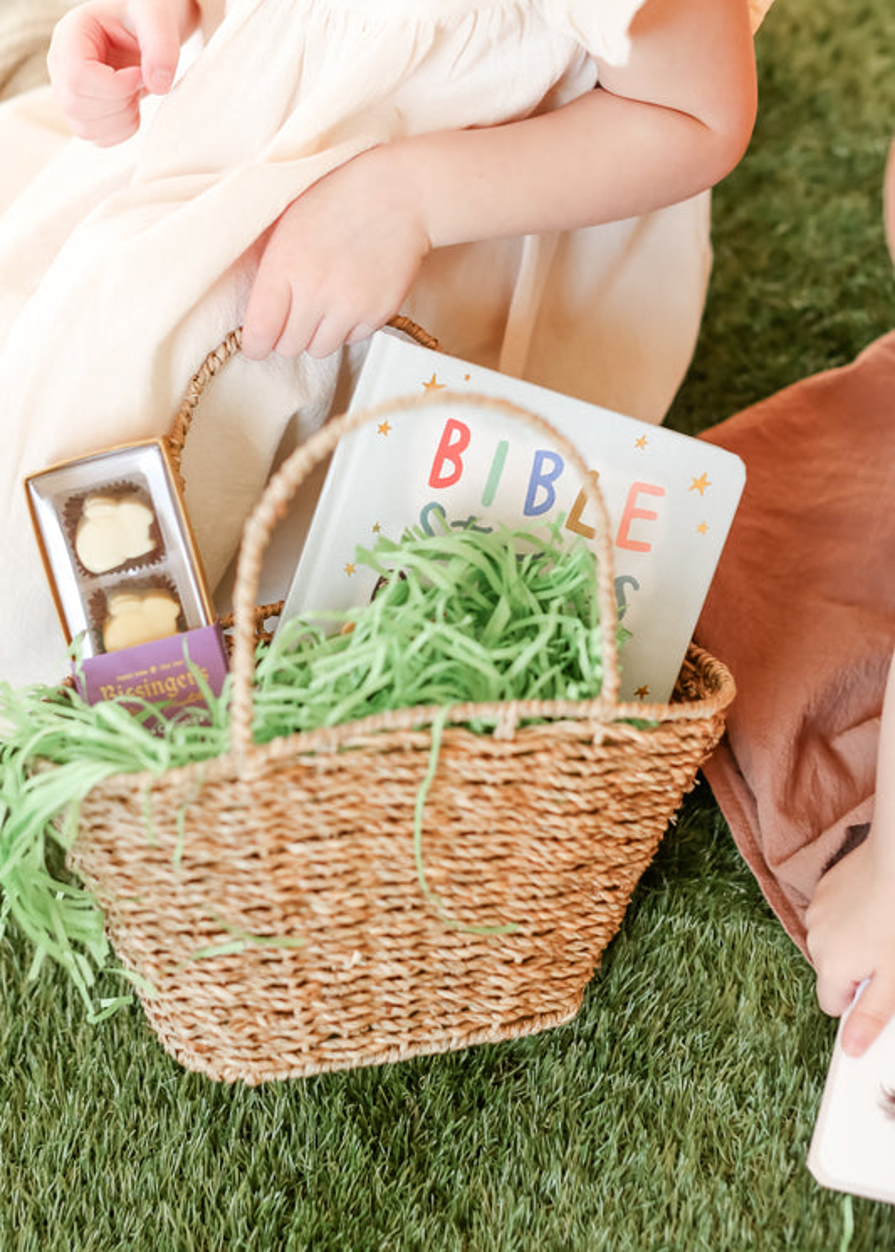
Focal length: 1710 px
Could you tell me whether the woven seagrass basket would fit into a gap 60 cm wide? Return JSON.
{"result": true}
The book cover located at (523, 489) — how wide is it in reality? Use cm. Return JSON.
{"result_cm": 18.1}
